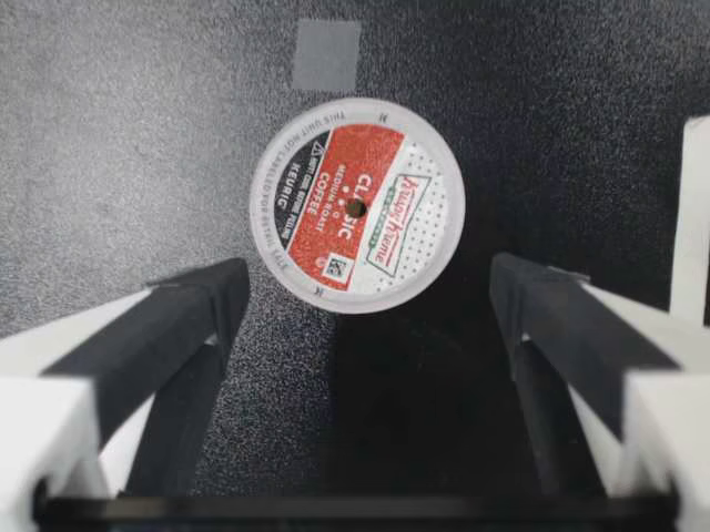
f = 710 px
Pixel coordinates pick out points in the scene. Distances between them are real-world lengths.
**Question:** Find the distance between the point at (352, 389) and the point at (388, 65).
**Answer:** Around 93 millimetres

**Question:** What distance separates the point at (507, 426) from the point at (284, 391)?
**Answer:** Around 64 millimetres

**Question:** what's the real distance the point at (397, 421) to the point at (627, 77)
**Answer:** Around 115 millimetres

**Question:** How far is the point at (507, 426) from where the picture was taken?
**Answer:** Around 197 millimetres

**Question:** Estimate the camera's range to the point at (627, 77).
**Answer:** Around 195 millimetres

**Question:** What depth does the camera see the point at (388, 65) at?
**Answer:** Around 202 millimetres

